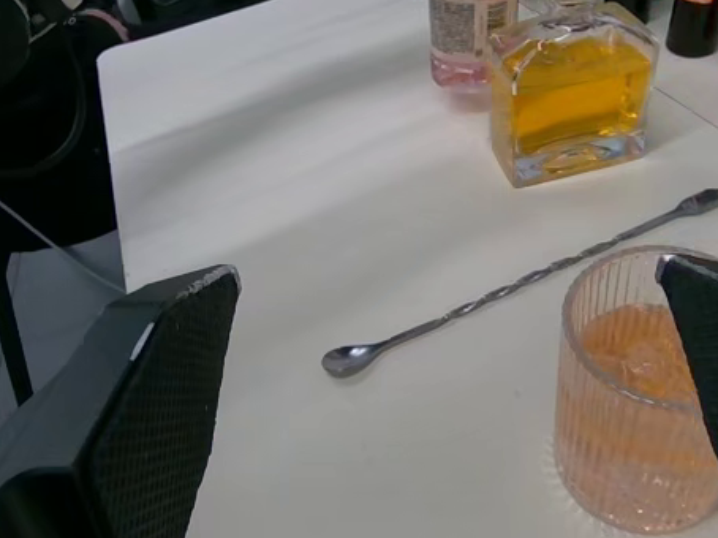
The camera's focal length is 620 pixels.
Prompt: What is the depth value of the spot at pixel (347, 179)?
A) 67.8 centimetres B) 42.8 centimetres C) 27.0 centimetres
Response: B

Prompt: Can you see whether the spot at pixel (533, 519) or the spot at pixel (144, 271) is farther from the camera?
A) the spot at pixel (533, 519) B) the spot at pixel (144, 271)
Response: B

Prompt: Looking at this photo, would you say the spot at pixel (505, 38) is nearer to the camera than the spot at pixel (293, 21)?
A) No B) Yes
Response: B

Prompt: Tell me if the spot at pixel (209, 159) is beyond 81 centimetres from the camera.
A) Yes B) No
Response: B

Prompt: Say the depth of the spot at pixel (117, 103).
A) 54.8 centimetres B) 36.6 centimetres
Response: A

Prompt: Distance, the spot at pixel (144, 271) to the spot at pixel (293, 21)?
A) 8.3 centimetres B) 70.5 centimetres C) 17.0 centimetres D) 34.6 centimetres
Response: D

